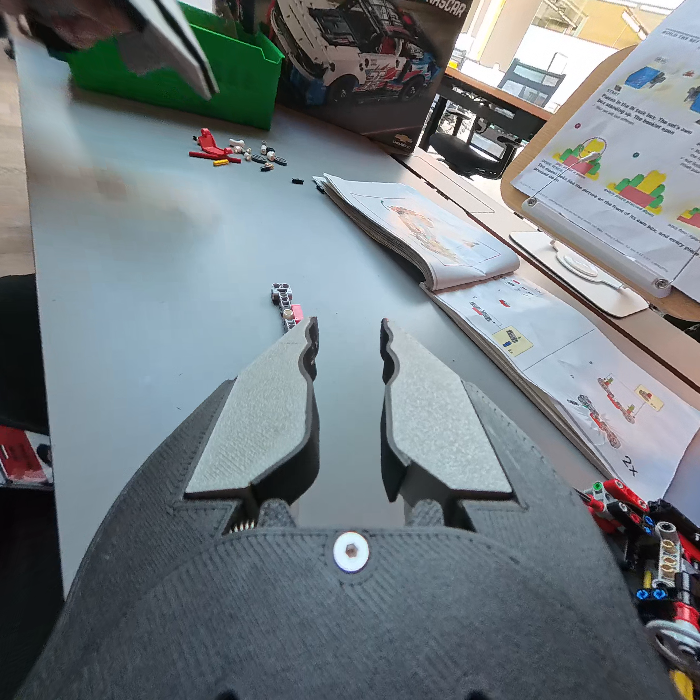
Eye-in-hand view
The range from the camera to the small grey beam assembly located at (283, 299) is 25 cm.
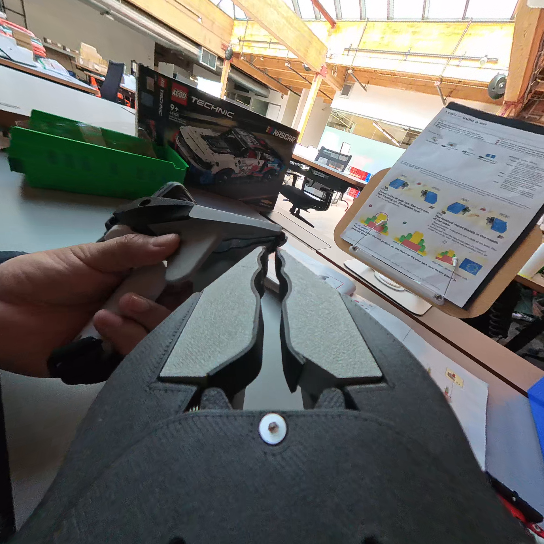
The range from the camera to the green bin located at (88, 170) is 45 cm.
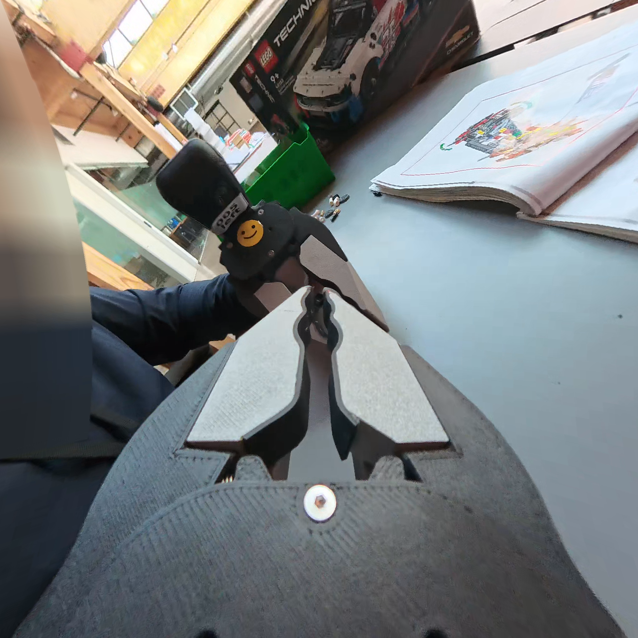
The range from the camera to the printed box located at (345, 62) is 56 cm.
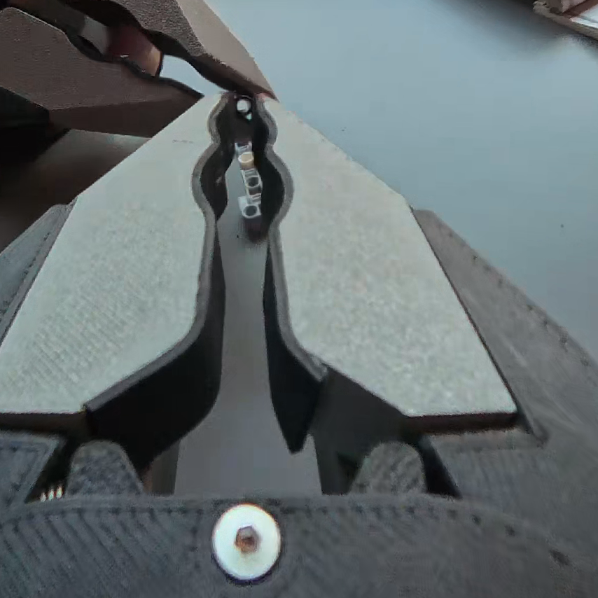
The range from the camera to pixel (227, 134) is 12 cm.
